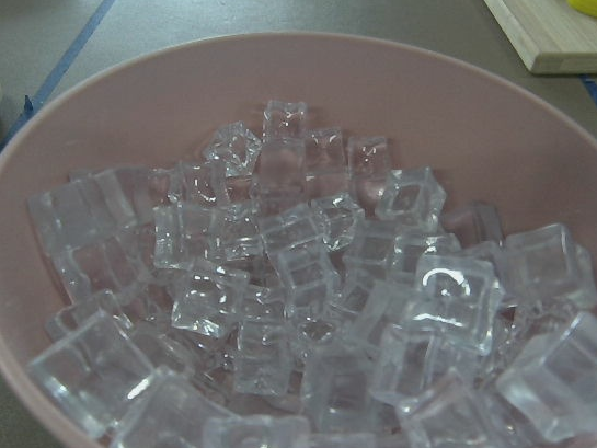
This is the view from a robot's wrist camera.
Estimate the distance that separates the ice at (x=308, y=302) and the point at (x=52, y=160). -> They're about 0.104 m apart.
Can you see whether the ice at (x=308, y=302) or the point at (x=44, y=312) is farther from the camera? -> The ice at (x=308, y=302) is more distant.
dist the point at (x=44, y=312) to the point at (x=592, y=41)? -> 0.421 m or so.
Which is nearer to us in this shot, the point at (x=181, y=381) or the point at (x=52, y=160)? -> The point at (x=181, y=381) is the nearer one.
